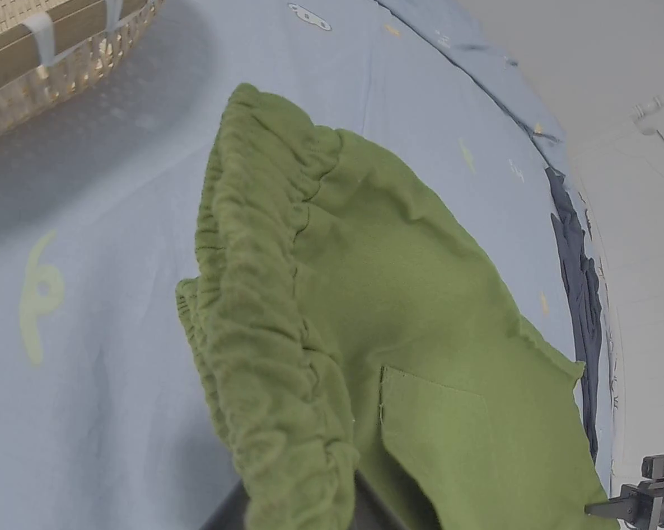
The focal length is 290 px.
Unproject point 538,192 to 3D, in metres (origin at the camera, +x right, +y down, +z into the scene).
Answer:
(0.420, -0.160, 0.532)

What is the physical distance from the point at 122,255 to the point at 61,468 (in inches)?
3.58

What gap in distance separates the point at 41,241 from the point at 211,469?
4.80 inches

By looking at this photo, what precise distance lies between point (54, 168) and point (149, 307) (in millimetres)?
84

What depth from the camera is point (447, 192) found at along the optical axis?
0.277 meters

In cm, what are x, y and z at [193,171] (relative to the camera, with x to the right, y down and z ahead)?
(-6.9, -5.0, 13.6)

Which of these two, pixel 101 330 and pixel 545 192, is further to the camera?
pixel 545 192

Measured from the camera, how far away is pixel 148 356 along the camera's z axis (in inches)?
3.84

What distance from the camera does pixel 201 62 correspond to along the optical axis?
0.544ft

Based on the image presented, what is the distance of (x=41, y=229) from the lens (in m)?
0.087

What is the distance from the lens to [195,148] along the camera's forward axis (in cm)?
14.1

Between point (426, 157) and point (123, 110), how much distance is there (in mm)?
251

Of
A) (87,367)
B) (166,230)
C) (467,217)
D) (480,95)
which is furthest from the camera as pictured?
(480,95)

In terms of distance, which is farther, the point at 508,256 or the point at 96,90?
the point at 508,256

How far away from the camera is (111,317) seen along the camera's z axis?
9.4cm

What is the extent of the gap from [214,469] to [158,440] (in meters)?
0.027

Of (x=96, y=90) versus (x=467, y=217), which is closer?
(x=96, y=90)

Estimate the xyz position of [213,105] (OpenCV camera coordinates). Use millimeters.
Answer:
(-68, -98, 158)

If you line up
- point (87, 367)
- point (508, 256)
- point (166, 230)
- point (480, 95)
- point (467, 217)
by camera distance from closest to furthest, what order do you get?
point (87, 367) → point (166, 230) → point (467, 217) → point (508, 256) → point (480, 95)

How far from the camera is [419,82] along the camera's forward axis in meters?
0.351

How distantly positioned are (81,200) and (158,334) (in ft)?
0.232

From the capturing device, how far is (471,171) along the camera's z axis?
33.5 cm

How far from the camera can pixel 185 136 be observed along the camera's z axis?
5.53 inches
